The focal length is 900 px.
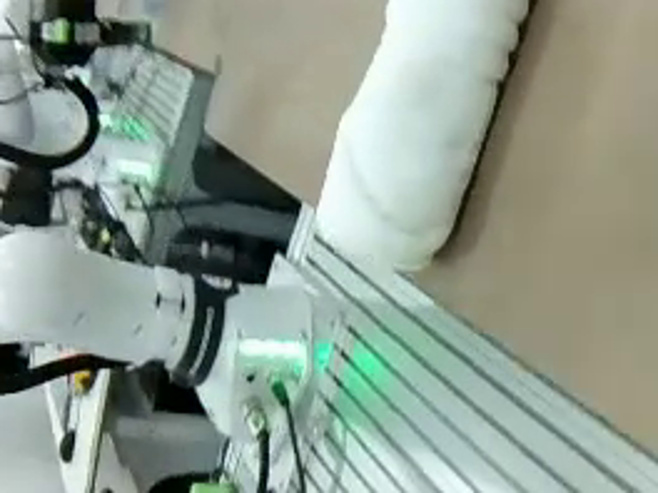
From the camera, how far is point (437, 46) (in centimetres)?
51.9

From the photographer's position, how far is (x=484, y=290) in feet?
1.723

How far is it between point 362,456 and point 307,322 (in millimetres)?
202

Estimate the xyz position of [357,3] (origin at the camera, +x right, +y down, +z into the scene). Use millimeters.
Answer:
(21, -222, 811)

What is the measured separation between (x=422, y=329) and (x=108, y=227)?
160.4cm

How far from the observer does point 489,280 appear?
520 mm

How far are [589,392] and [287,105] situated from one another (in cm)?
56.7

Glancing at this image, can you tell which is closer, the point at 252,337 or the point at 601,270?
the point at 601,270

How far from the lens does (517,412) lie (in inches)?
27.79

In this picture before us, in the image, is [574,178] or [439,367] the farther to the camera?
[439,367]

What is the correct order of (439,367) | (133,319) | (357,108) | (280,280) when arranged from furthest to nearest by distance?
(280,280)
(133,319)
(439,367)
(357,108)

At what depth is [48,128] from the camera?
119.8 centimetres

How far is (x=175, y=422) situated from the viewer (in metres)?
2.431

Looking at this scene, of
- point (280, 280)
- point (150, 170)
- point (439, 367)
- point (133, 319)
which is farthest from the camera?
point (150, 170)

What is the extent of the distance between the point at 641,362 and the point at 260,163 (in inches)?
24.11

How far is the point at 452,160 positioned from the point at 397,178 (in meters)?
0.035

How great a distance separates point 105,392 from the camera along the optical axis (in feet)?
7.506

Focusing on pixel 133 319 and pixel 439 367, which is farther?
pixel 133 319

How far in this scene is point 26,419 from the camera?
4414mm

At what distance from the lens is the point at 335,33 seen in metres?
0.844

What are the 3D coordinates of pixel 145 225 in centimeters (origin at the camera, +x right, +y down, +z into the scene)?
(-45.4, -5.3, 220.6)

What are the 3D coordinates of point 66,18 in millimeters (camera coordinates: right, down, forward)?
(-315, -263, 1015)

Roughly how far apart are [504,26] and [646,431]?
0.856ft
